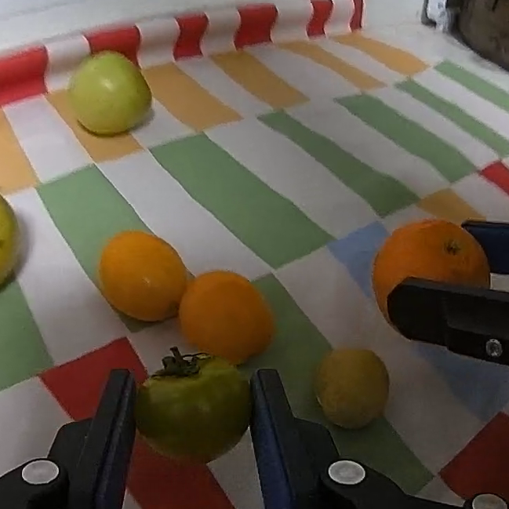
> Does a push to the right in the image carry the small yellow fruit at pixel (351, 387) away from or toward the green apple?
Away from
> Would you be wrong to say the green apple is in neither the centre nor the left of the picture?
Yes
> Were the photo printed and hung upside down on a wall, which of the small yellow fruit at pixel (351, 387) or the green apple would be seen nearer the floor?
The green apple
> Which vertical edge of the picture, left or right, is furthest from the small yellow fruit at pixel (351, 387)?
Left
> A rangefinder aimed at the small yellow fruit at pixel (351, 387) accidentally measured the green apple instead. Is the resulting reading for the small yellow fruit at pixel (351, 387) too high or too low?
Too high
